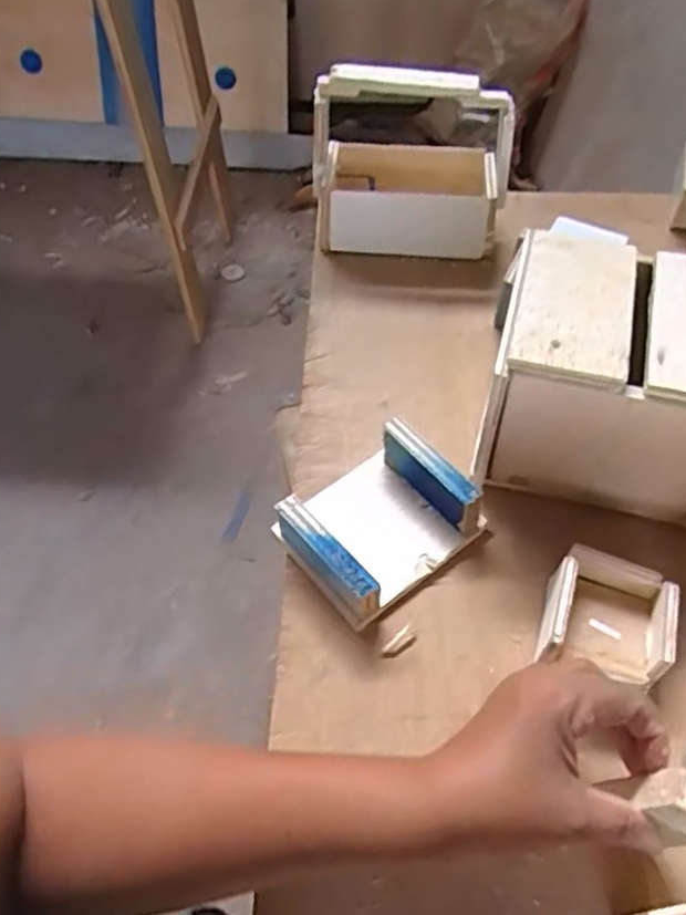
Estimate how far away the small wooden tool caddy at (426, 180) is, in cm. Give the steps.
Edges: (312, 161), (509, 161)
True span ≈ 17.7 cm
Span in the image = 509 - 312 = 197 px
Focal length ≈ 730 px
Distance = focal length · true span / span in the image = 730 · 17.7 / 197 = 65.6 cm
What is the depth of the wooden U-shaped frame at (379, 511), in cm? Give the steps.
Edges: (308, 577), (452, 464)
True span ≈ 12.4 cm
Span in the image = √((452 - 308)² + (577 - 464)²) = 183 px
Distance = focal length · true span / span in the image = 730 · 12.4 / 183 = 49.5 cm
